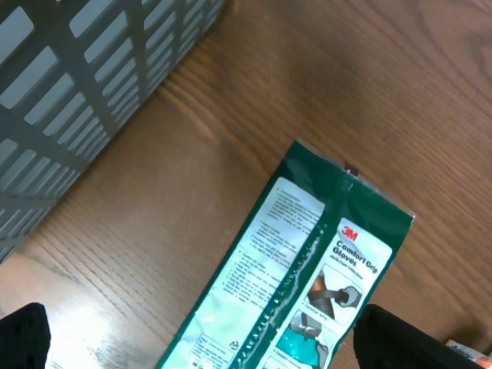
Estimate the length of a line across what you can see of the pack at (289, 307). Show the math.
Actual span ≈ 13.1 cm
Opposite edges: (220, 265), (342, 339)
Apparent span = √((342 - 220)² + (339 - 265)²) = 143 px
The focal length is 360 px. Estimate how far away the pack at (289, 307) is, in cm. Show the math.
Depth = focal length · actual span / apparent span = 360 · 13.1 / 143 = 33.0 cm
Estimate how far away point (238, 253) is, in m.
0.333
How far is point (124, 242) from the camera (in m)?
0.333
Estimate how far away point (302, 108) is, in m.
0.355
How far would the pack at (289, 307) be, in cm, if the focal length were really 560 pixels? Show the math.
Depth = focal length · actual span / apparent span = 560 · 13.1 / 143 = 51.3 cm
